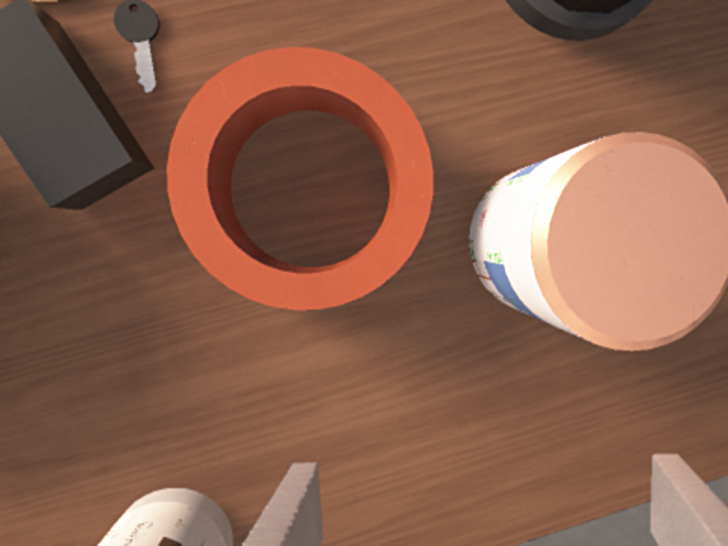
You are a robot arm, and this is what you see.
**Question:** How far into the scene is the block, counting from the camera?
[1] 15.7cm
[2] 24.1cm
**Answer:** 2

**Question:** How far into the scene is the can, counting from the camera?
[1] 37.9cm
[2] 19.3cm
**Answer:** 2

**Question:** How far into the scene is the key, counting from the camera?
[1] 17.8cm
[2] 26.8cm
[3] 11.8cm
**Answer:** 2

**Question:** How far into the scene is the roll of tape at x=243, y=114, counting from the camera?
[1] 24.5cm
[2] 9.6cm
[3] 15.3cm
**Answer:** 1

**Question:** How far into the scene is the spot at x=381, y=275, counting from the camera?
[1] 24.6cm
[2] 51.0cm
**Answer:** 1

